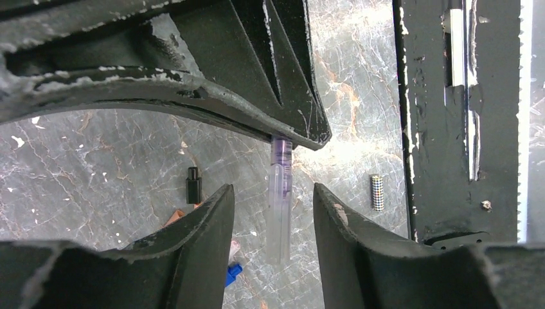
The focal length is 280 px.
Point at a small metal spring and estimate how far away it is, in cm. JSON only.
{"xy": [377, 186], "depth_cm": 27.2}
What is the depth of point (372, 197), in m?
0.283
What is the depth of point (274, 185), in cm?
12.5
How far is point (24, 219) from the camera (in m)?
0.257
